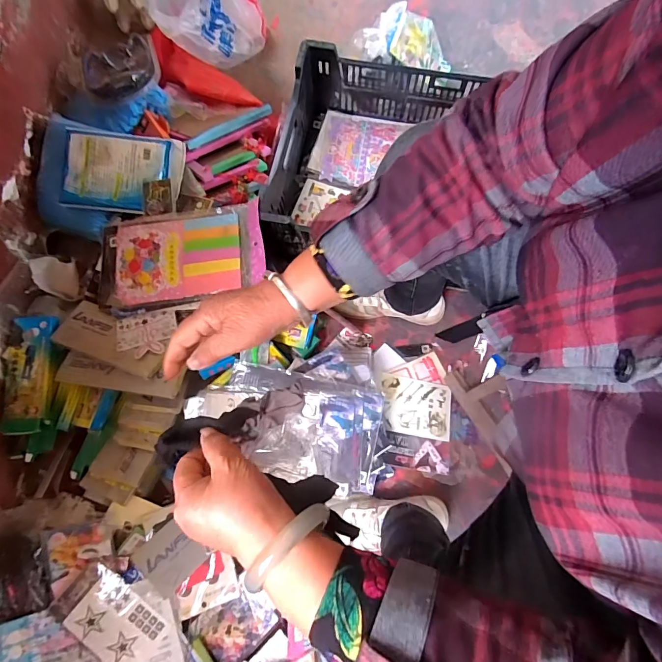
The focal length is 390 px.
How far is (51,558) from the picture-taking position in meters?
0.631

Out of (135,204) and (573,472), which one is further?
(135,204)

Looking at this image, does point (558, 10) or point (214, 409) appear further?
point (558, 10)

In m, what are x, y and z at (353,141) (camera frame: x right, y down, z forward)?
(0.052, -0.429, 0.884)

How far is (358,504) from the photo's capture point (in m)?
0.675

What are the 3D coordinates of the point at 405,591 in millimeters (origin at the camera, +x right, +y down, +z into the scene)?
(48, 167, 250)

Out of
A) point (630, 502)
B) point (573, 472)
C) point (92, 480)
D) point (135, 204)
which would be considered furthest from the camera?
point (135, 204)

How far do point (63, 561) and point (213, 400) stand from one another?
1.131 feet

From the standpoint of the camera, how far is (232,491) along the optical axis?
27.5 centimetres

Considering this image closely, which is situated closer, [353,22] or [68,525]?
[68,525]

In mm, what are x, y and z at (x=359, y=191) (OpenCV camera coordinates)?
(24, -117, 328)

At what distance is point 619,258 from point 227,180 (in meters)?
0.710

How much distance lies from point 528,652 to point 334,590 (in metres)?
0.118

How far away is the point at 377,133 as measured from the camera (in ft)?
2.899

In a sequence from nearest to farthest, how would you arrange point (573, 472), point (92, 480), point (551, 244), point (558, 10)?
point (573, 472) → point (551, 244) → point (92, 480) → point (558, 10)

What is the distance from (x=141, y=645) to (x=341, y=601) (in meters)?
0.590

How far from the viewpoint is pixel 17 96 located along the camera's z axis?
30.18 inches

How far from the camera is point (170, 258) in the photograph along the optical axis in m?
0.696

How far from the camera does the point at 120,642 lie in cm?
61.8

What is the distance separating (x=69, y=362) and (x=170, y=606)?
438mm

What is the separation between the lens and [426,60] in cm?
87.4

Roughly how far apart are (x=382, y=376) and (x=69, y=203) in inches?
26.92

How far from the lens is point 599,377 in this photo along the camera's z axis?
22.5 cm
